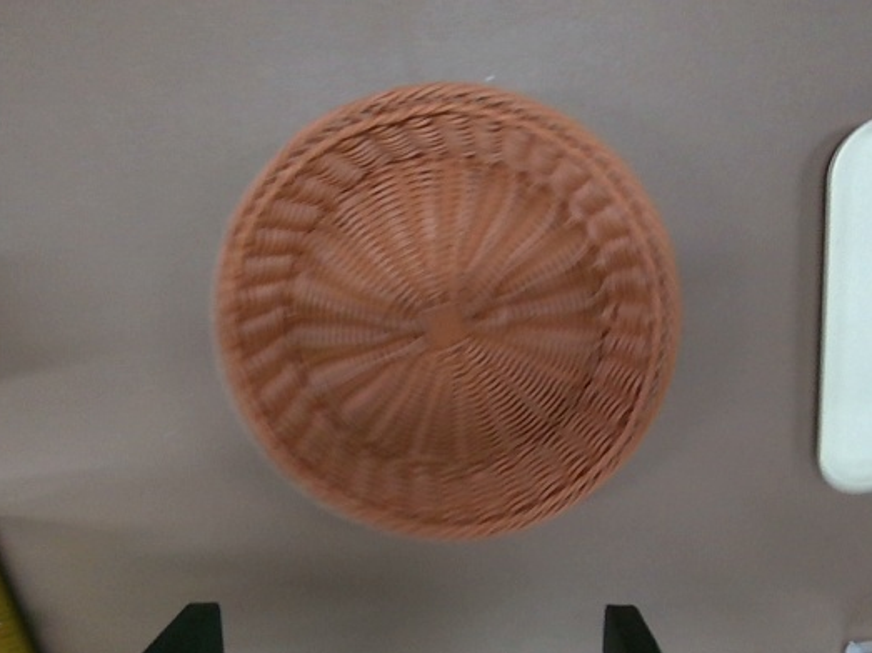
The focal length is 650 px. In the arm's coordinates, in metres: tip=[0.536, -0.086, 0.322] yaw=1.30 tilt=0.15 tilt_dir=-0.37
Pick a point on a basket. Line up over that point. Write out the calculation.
Basket: at (447, 317)
Where the gripper would land: (452, 344)
Offset right in the picture ≈ -0.003 m
Offset up in the picture ≈ 0.019 m
Picture right, in the arm's axes = (cos(yaw), sin(yaw)) = (cos(1.30), sin(1.30)) = (0.267, 0.964)
Picture up, in the arm's axes = (-sin(yaw), cos(yaw)) = (-0.964, 0.267)
Move = offset right × picture right + offset up × picture up = -0.003 × (0.267, 0.964) + 0.019 × (-0.964, 0.267) = (-0.019, 0.002) m
Goal = tip + move = (0.536, -0.086) + (-0.019, 0.002) = (0.517, -0.084) m
Length of the move = √((-0.019)² + 0.002²) = 0.019 m
Lined up before the move (within 0.02 m)? 0.019 < 0.02, so yes
